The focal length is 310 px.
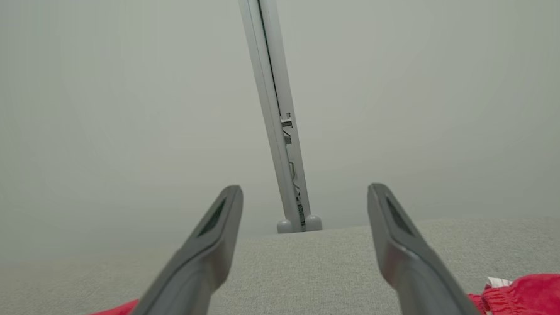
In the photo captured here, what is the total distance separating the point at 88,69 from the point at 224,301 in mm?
609

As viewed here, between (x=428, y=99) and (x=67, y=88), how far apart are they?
0.797m

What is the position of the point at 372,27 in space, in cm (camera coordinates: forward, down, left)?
(59.8, -26.0, -18.4)

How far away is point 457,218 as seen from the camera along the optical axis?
428 millimetres

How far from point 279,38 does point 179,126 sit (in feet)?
0.972

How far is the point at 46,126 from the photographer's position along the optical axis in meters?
0.748

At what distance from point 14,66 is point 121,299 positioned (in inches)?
25.26

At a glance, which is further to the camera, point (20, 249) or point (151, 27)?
point (20, 249)

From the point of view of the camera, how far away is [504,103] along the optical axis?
60.9 cm

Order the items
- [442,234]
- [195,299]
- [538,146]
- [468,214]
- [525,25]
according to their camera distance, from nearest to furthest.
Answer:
[195,299]
[442,234]
[525,25]
[538,146]
[468,214]

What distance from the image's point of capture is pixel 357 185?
721 mm

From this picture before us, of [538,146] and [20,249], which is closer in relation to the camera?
[538,146]

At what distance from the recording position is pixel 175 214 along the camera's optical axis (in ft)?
2.600

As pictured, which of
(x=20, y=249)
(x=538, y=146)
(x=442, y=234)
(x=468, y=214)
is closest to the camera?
(x=442, y=234)

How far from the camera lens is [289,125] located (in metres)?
0.697

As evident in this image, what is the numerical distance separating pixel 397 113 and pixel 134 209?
0.671 meters

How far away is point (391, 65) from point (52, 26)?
723 mm

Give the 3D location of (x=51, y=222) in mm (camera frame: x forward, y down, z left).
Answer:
(842, 170, 595)

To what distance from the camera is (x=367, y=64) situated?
62.3cm

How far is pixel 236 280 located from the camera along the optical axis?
376 millimetres

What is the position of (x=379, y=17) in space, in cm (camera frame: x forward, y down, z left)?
(59.0, -27.7, -19.6)

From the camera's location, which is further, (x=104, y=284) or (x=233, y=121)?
(x=233, y=121)

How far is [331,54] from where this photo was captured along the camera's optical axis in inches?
24.72
